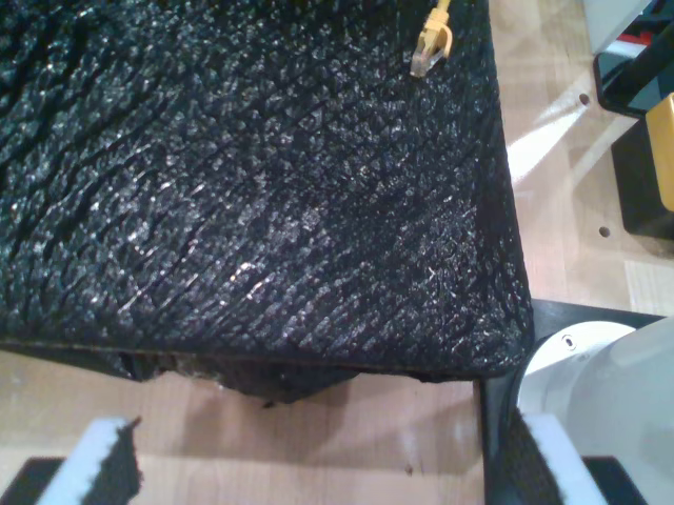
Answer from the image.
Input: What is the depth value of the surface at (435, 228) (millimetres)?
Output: 262 millimetres.
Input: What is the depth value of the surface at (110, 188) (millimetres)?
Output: 234 millimetres.
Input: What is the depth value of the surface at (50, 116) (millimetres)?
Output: 240 millimetres.
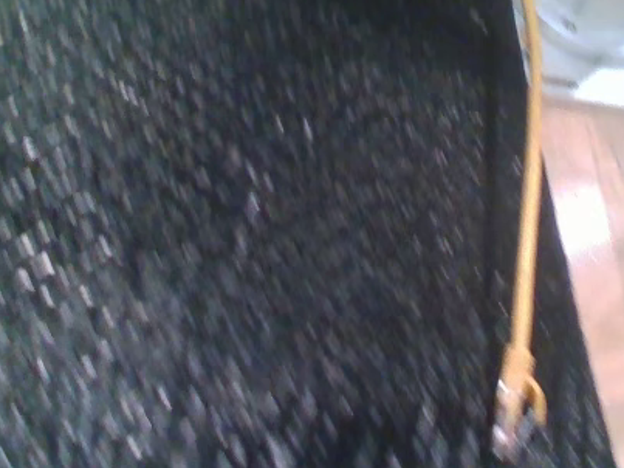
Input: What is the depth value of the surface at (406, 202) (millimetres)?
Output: 352 millimetres.
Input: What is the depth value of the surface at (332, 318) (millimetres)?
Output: 316 millimetres.
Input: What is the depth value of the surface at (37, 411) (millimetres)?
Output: 270 millimetres.
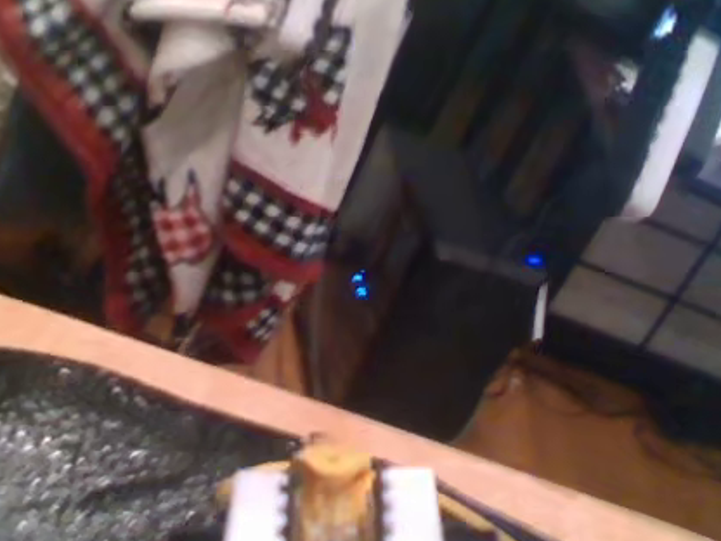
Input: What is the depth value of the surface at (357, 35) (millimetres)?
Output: 1116 millimetres.
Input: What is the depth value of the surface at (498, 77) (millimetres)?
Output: 2596 millimetres.
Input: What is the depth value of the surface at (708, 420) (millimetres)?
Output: 2738 millimetres.
